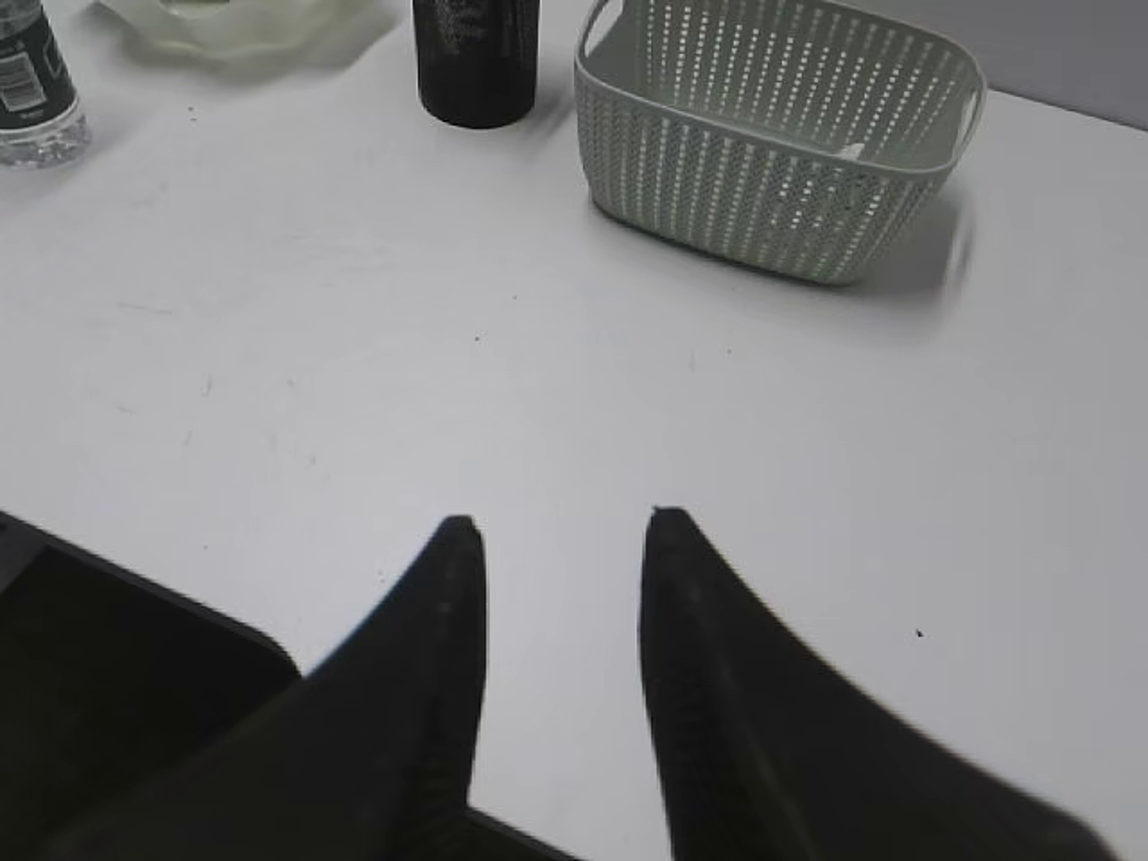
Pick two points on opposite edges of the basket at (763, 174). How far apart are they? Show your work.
Physical size ~ 18.5 cm
Edge pixels: (576, 72), (945, 177)
Size in the image = sqrt((945 - 576)**2 + (177 - 72)**2) = 384 px
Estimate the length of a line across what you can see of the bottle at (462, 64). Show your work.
Physical size ~ 7.1 cm
Edge pixels: (418, 64), (535, 64)
Size in the image = 535 - 418 = 117 px
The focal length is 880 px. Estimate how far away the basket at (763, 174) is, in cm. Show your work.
Depth = focal length * physical size / size in the image = 880 * 18.5 / 384 = 42.4 cm
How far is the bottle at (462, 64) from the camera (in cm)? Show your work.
Depth = focal length * physical size / size in the image = 880 * 7.1 / 117 = 53.4 cm
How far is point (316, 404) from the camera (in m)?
0.412
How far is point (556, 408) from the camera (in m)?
0.420
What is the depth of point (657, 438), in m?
0.412
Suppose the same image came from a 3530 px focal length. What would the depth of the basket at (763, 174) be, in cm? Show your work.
Depth = focal length * physical size / size in the image = 3530 * 18.5 / 384 = 170.1 cm
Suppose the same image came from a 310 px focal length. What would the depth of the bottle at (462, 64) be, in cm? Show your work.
Depth = focal length * physical size / size in the image = 310 * 7.1 / 117 = 18.8 cm
